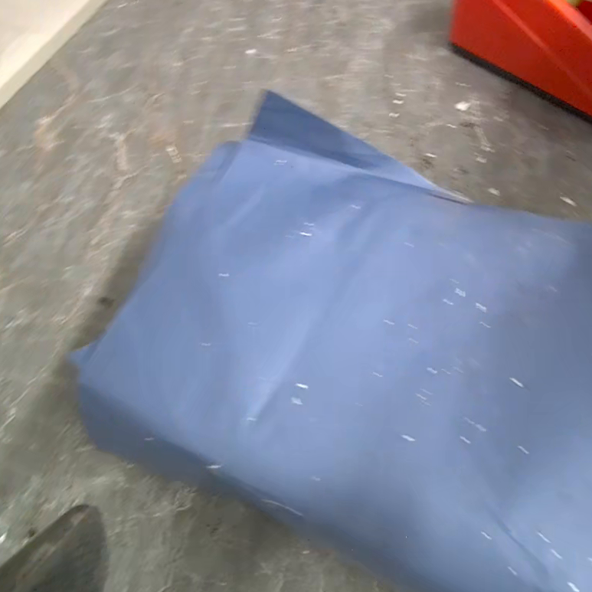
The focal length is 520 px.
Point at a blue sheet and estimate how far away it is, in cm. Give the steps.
Location: (381, 357)
Opposite edges: (337, 550), (520, 211)
Apparent size = sqrt((520 - 337)^2 + (550 - 211)^2) = 385 px
Real size ≈ 13.9 cm
Distance = focal length * real size / apparent size = 520 * 13.9 / 385 = 18.8 cm
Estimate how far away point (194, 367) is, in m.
0.186
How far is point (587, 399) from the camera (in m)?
0.171
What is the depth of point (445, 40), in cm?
42.0
